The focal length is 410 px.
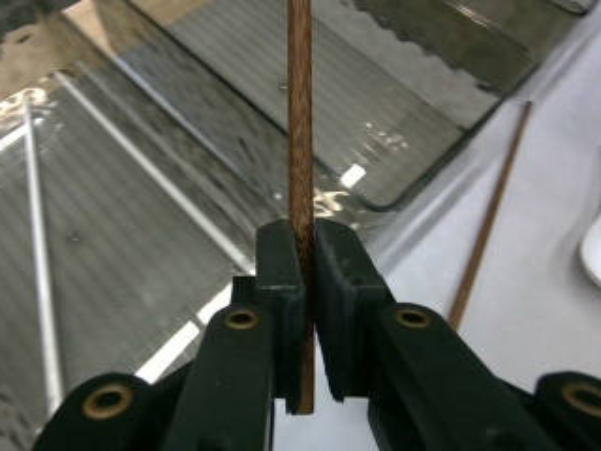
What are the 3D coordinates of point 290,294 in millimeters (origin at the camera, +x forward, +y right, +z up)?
(68, -2, -11)

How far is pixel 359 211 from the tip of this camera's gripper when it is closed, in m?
0.089

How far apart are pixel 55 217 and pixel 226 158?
0.382 ft

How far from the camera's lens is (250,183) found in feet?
0.893

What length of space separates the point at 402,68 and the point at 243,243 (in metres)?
0.188

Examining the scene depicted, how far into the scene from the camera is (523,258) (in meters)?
0.278

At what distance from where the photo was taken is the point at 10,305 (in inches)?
8.70

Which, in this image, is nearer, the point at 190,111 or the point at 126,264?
the point at 126,264

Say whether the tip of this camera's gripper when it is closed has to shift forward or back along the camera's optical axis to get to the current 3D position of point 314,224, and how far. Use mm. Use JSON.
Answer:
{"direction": "back", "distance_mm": 19}

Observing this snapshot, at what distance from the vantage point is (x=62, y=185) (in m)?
0.255

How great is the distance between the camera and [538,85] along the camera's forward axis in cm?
34.7

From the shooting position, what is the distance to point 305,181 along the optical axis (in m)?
0.094

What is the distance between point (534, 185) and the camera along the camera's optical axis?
0.304 metres

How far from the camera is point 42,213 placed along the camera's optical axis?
9.65 inches

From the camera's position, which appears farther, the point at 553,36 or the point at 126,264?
the point at 553,36

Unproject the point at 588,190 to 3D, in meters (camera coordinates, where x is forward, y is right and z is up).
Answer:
(0.308, 0.206, 0.025)

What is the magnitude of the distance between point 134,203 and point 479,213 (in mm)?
232

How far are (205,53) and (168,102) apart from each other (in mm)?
59

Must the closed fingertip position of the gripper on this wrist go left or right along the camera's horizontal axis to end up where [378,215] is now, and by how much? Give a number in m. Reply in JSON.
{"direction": "right", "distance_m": 0.034}

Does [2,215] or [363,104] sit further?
[363,104]

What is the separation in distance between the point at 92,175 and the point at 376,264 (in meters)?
0.195

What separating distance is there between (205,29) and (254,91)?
77mm

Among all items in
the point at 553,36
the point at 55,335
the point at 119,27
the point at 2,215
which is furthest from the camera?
the point at 553,36

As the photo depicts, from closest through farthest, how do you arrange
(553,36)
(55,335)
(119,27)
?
(55,335) < (119,27) < (553,36)

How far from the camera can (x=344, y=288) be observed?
0.069 m

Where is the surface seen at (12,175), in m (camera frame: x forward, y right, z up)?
(0.254, -0.192, 0.033)

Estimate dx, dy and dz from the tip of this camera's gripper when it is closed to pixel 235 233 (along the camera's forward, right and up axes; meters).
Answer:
(0.144, -0.043, 0.001)
